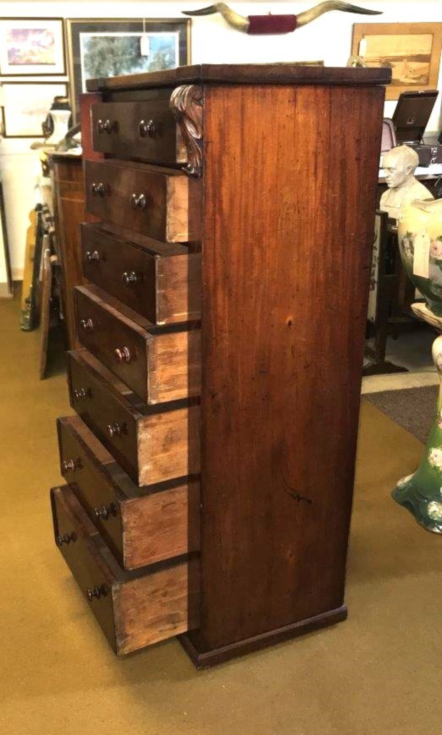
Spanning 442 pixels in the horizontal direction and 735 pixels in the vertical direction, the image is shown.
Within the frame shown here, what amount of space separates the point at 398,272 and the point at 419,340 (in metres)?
0.63

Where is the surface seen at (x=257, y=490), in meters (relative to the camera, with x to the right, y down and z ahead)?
(0.08, 0.27, 1.52)

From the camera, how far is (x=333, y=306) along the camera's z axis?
146 cm

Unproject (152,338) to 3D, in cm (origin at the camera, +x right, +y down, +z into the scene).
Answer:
(-13, -6, 135)

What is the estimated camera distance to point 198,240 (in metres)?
1.27

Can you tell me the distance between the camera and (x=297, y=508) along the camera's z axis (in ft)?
5.22

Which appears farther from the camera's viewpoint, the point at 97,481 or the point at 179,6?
the point at 179,6

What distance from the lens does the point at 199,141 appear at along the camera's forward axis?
120 centimetres

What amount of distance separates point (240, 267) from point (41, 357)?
2.32 meters

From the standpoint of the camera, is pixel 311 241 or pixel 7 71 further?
pixel 7 71

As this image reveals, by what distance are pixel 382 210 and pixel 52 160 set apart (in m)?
1.57

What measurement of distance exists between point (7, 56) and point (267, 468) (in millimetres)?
4358

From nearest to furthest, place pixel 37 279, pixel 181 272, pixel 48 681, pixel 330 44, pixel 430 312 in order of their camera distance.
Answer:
pixel 181 272 < pixel 48 681 < pixel 430 312 < pixel 37 279 < pixel 330 44

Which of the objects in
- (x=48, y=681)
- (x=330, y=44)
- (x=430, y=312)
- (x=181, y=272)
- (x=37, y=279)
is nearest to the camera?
(x=181, y=272)

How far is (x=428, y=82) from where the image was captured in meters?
5.29

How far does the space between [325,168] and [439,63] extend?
4.59 m

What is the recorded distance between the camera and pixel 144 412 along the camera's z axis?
1431 millimetres

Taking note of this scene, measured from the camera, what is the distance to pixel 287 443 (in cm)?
152

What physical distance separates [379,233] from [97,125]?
2057 millimetres

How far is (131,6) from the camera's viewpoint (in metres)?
4.76

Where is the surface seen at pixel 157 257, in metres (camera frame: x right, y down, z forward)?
(-0.12, -0.20, 1.29)

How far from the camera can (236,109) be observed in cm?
122

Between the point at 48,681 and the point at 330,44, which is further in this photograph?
the point at 330,44
